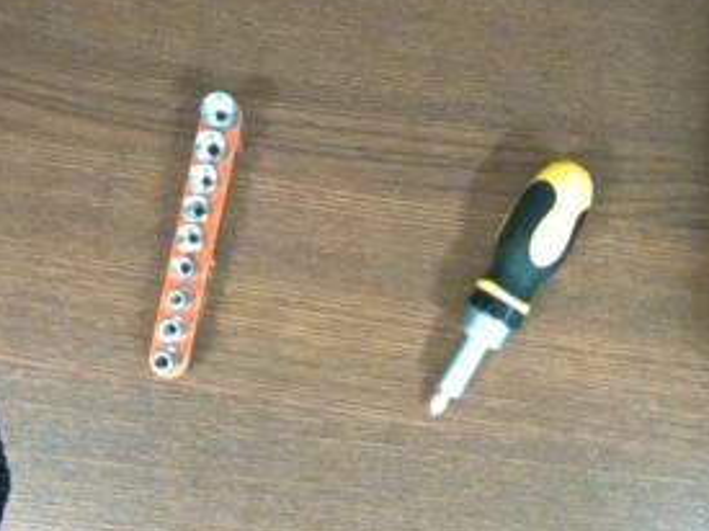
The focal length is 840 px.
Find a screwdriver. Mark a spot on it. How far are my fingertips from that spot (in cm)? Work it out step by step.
Where the fingertips would meet: at (396, 439), depth ≈ 9.5 cm
Screwdriver: at (511, 284), depth ≈ 34.6 cm
Forward = object depth - fingertip depth = 34.6 - 9.5 = 25.1 cm
Right of the fingertips ≈ 4.5 cm
Down from the fingertips ≈ 2.5 cm
Straight-line distance = sqrt(forward^2 + right^2 + down^2) = sqrt(25.1^2 + 4.5^2 + 2.5^2) = 25.6 cm
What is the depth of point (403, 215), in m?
0.375
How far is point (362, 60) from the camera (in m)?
0.391
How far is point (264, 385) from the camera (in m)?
0.354
